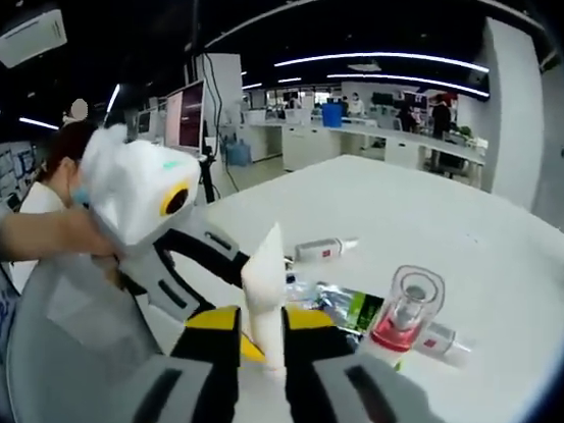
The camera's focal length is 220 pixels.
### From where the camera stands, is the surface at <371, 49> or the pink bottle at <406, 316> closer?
Measured from the camera, the closer of the surface at <371, 49> and the pink bottle at <406, 316> is the pink bottle at <406, 316>.

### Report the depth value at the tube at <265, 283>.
The tube at <265, 283> appears at a camera distance of 4.6 in.

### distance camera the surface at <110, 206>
Judging by eye, the surface at <110, 206> is 4.0 in from the camera.

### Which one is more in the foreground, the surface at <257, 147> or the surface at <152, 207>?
Looking at the surface at <257, 147> and the surface at <152, 207>, the camera sits closer to the surface at <152, 207>.

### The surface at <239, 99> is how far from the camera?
The surface at <239, 99> is at a depth of 165.2 in.

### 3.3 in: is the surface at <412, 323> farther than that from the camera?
Yes

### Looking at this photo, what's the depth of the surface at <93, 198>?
From the viewpoint of this photo, the surface at <93, 198> is 3.7 in away.

